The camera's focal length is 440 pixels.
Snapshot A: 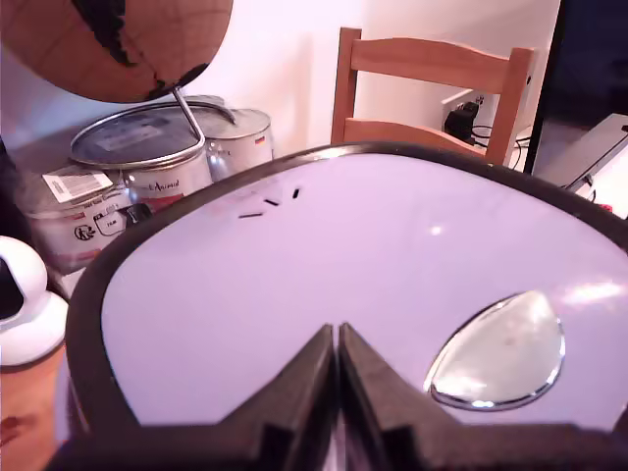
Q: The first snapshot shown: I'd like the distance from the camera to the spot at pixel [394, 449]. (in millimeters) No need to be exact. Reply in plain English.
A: The camera's distance to the spot at pixel [394, 449] comes out to 65 millimeters.
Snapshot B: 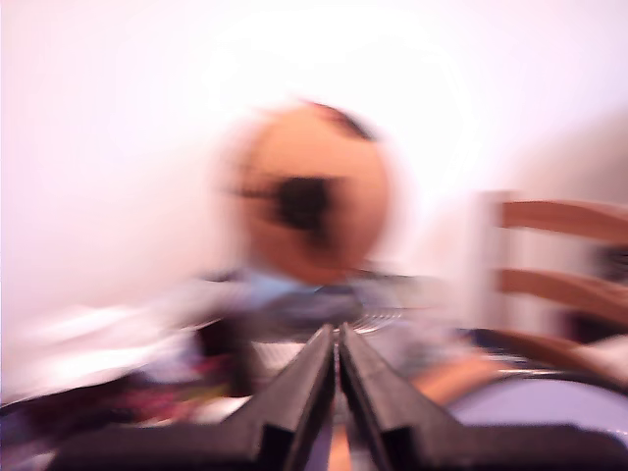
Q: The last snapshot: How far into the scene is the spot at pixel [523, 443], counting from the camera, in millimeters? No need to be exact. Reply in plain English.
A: The range from the camera to the spot at pixel [523, 443] is 54 millimeters.
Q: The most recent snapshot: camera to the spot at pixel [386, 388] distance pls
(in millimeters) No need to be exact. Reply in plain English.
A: The photo places the spot at pixel [386, 388] at a depth of 91 millimeters.
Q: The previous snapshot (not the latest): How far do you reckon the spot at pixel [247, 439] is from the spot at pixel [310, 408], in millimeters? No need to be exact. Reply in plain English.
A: In the real scene, the spot at pixel [247, 439] and the spot at pixel [310, 408] are separated by 33 millimeters, point to point.
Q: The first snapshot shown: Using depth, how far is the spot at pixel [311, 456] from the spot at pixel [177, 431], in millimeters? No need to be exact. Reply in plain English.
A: A straight line from the spot at pixel [311, 456] to the spot at pixel [177, 431] would be 41 millimeters long.
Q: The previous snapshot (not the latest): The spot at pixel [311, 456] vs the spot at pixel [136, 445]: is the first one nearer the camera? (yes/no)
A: no
